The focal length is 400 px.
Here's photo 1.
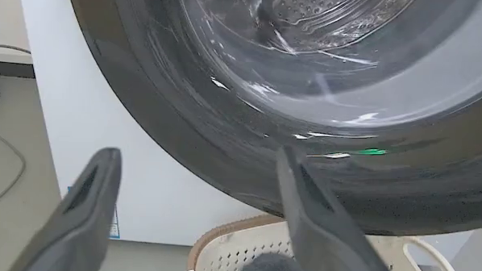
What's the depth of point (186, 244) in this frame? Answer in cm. around 62.9 centimetres
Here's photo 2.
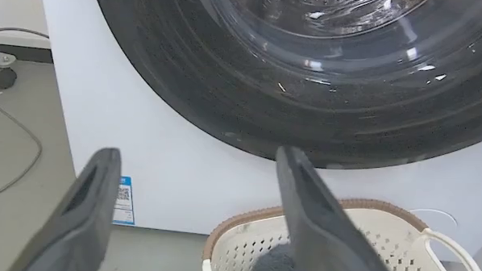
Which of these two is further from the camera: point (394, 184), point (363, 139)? point (394, 184)
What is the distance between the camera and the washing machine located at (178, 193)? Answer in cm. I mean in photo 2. around 56.8 centimetres
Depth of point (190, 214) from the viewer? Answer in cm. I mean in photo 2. around 59.4 centimetres
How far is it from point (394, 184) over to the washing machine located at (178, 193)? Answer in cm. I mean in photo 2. around 29.6 centimetres
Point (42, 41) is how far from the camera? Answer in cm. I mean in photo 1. around 41.5 centimetres
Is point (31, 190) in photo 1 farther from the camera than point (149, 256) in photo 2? yes
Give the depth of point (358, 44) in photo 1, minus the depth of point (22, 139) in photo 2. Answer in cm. -34.0 centimetres
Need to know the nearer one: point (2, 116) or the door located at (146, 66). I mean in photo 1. the door located at (146, 66)
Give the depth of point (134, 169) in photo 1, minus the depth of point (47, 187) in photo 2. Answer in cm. -18.1 centimetres
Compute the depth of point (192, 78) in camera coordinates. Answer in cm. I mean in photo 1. around 42.5 centimetres
